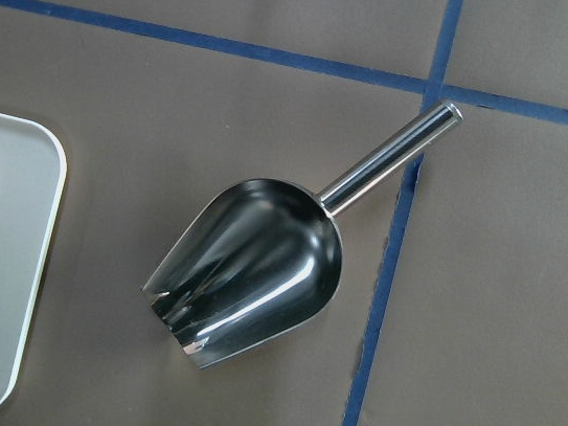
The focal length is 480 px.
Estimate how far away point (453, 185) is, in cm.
33.1
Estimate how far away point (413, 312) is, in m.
0.333
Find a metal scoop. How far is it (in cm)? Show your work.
Position in the image: (254, 267)
Opposite edges: (168, 328), (458, 111)
Span in pixels = sqrt((458 - 168)**2 + (328 - 111)**2) = 362 px
Real span ~ 23.9 cm
Depth = focal length * real span / span in pixels = 480 * 23.9 / 362 = 31.7 cm
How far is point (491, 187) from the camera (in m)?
0.328
